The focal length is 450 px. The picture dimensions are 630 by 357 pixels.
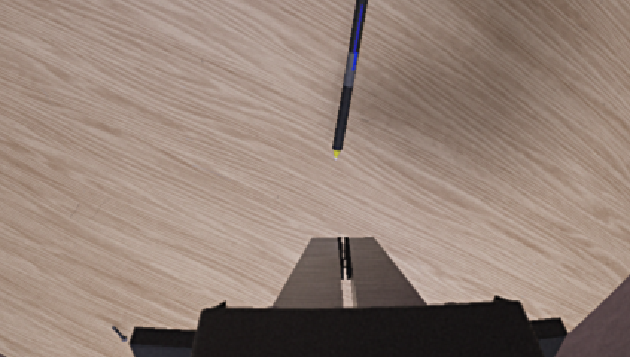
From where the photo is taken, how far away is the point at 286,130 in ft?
1.010

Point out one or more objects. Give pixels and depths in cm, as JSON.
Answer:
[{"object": "pen", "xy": [352, 55], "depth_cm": 27.5}]

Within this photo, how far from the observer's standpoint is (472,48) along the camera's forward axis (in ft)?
0.910

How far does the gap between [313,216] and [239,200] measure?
2.29 inches

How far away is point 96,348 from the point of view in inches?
17.06

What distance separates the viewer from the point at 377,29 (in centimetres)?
27.3

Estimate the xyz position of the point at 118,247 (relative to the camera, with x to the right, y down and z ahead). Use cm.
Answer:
(-17.0, 5.9, 36.0)

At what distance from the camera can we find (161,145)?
313 millimetres

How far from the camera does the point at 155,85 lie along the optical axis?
291 millimetres

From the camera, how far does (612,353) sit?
156.8 centimetres

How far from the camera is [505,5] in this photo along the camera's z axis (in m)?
0.262

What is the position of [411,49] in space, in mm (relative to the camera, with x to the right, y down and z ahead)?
(63, -84, 279)
